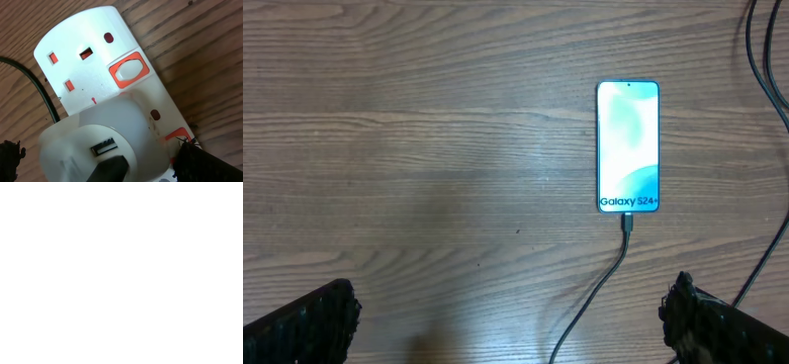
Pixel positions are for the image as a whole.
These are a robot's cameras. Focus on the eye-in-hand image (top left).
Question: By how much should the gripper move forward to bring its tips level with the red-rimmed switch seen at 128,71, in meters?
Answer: approx. 0.025 m

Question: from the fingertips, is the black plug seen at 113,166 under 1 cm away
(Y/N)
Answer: N

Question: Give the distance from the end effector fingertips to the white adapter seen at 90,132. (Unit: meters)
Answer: approx. 0.025 m

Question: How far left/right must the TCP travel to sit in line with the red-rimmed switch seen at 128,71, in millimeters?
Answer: right: 17 mm

